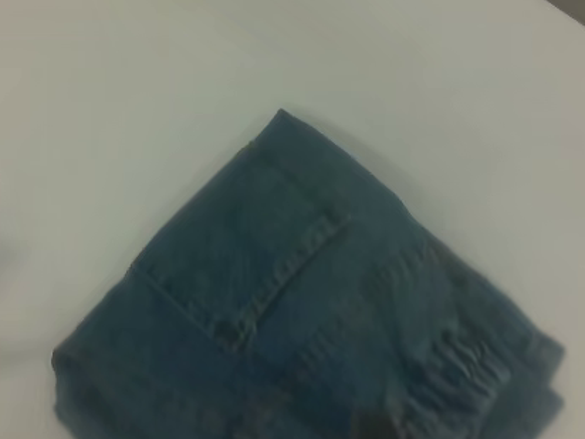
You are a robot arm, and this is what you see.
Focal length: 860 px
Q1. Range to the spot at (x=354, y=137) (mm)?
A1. Roughly 625 millimetres.

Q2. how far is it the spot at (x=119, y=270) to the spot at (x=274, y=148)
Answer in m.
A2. Roughly 0.137 metres.

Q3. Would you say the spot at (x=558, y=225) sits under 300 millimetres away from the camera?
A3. No.

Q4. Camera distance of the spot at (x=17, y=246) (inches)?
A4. Roughly 23.1 inches.

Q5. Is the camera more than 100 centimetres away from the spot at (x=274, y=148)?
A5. No.

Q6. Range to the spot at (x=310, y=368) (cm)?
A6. Roughly 54.4 centimetres.

